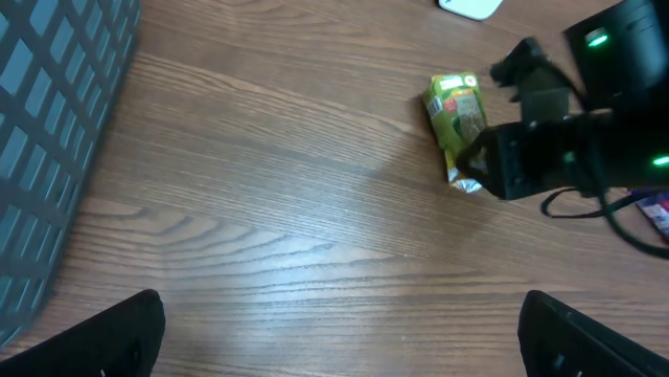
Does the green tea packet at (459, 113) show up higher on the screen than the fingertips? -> yes
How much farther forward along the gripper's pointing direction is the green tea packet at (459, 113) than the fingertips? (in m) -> 0.311
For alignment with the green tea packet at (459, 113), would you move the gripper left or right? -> right
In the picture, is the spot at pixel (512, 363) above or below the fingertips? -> below
